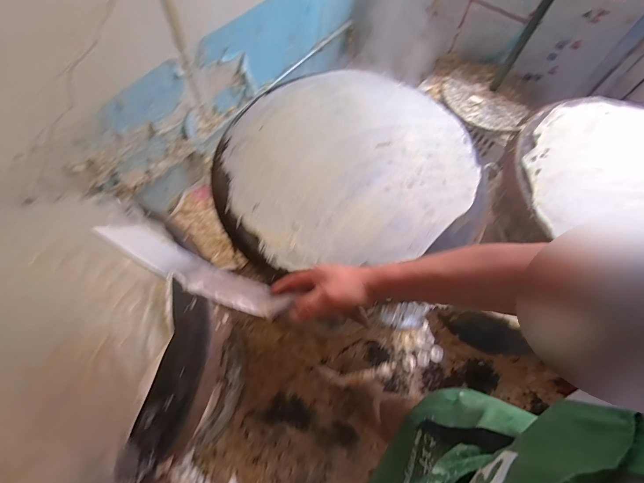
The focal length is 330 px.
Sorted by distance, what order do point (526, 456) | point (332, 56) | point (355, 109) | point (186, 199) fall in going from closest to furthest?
point (526, 456) → point (355, 109) → point (186, 199) → point (332, 56)

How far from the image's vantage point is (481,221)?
2.501 feet

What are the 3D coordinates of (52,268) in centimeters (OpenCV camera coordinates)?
(-50.0, 4.9, 61.8)

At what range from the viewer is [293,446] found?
1.199 metres

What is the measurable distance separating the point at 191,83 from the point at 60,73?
15.90 inches

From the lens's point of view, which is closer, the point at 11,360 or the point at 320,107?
the point at 11,360

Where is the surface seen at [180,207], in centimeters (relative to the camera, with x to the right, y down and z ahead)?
(-62.9, -15.1, 147.5)

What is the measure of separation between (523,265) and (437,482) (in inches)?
13.52

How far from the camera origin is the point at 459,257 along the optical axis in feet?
1.386

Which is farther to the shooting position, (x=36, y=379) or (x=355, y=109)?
(x=355, y=109)

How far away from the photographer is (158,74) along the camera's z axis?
3.295ft

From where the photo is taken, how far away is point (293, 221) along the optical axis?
69.2 cm

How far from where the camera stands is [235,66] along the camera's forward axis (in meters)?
1.239

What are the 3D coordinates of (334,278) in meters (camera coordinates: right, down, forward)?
(0.016, 0.048, 0.432)

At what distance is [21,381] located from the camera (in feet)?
1.791

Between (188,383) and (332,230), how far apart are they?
393 millimetres

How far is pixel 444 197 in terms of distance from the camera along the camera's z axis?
755 millimetres

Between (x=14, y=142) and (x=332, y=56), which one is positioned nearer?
(x=14, y=142)

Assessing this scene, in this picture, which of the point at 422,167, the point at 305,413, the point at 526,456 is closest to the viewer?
the point at 526,456

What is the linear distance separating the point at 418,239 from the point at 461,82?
1155mm

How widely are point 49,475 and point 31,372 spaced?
0.161 meters

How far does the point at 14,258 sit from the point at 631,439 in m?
0.879

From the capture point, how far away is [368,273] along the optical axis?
0.432m
